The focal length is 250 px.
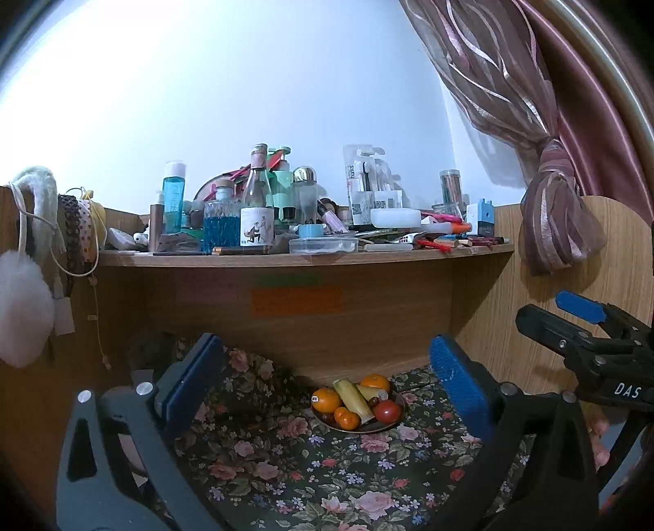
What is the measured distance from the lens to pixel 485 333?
495 mm

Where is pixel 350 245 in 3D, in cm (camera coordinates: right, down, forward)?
(3.2, -2.4, 34.8)

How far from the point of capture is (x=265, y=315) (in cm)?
53.8

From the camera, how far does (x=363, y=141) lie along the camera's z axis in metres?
0.567

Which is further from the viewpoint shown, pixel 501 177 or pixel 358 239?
pixel 501 177

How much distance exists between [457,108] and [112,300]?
3.176 feet

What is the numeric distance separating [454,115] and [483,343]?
25.49 inches

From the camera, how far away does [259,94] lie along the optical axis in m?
0.501

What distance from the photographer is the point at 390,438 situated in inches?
14.43

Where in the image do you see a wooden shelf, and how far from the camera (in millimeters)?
(302, 257), 327 millimeters

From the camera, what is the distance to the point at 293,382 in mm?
533

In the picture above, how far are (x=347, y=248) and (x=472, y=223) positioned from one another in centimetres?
33.0

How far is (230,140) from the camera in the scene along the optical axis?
49.9cm

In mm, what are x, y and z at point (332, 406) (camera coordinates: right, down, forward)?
(12, 283, 437)

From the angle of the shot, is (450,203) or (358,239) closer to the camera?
(358,239)

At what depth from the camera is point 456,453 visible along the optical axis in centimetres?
28.4

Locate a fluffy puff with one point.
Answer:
[20,306]

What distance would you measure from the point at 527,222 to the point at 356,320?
1.398 ft

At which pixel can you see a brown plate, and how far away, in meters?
(372, 428), 0.382 meters

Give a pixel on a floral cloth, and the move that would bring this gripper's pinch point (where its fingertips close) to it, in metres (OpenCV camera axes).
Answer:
(285,461), offset (-0.067, 0.291, 0.182)

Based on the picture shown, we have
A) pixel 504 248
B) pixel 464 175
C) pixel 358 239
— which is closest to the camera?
pixel 358 239
